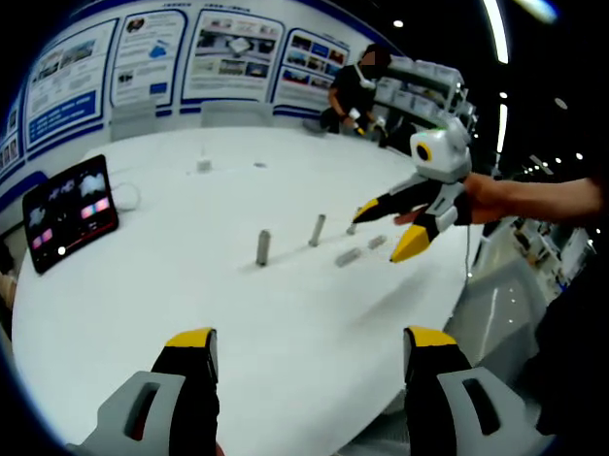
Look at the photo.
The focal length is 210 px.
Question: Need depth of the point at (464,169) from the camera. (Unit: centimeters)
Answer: It's roughly 19.2 centimeters from the lens.

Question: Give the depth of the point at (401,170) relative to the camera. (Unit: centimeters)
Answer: That's 101.5 centimeters.

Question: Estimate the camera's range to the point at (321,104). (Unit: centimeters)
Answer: Somewhere near 238.2 centimeters.

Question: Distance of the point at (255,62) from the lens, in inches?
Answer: About 62.2 inches.

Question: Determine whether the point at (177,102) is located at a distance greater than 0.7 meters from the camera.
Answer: Yes

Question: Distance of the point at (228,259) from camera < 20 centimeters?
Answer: No

